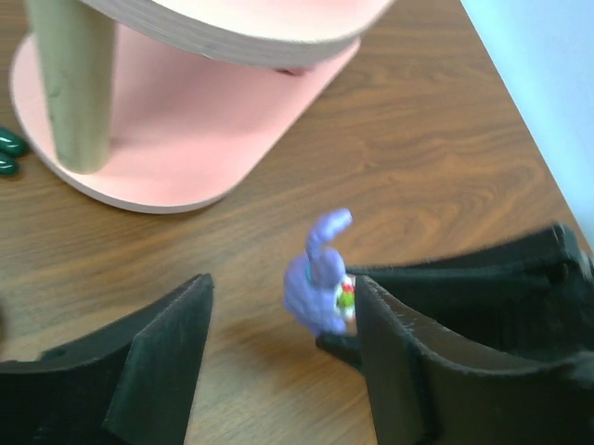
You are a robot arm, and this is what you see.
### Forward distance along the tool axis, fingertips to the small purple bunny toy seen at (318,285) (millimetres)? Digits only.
13

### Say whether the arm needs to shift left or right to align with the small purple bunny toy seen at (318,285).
right

